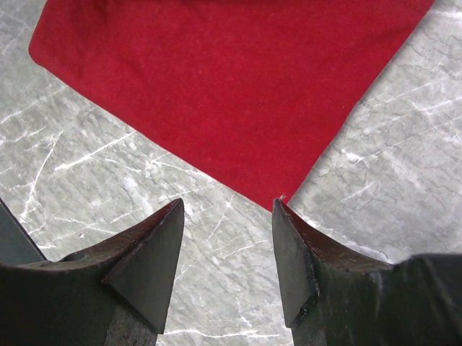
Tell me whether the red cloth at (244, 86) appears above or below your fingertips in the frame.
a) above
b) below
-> a)
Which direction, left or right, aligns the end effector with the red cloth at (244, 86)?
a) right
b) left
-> a)
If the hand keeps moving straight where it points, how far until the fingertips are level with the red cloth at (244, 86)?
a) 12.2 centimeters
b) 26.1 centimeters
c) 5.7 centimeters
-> a)
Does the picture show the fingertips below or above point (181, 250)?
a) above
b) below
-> a)
